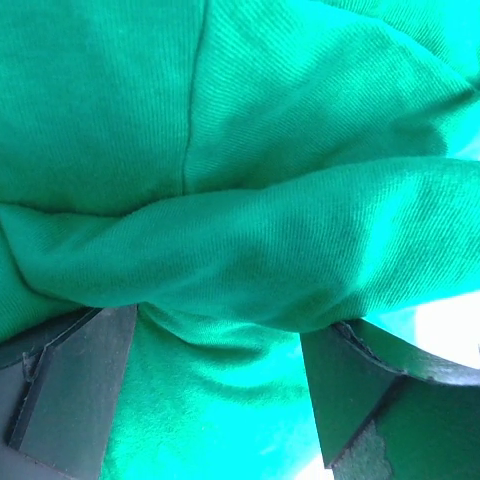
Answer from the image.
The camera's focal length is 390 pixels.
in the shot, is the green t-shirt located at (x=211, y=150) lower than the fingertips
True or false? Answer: false
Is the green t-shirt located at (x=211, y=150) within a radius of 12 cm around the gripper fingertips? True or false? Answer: true
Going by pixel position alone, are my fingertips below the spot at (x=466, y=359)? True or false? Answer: false
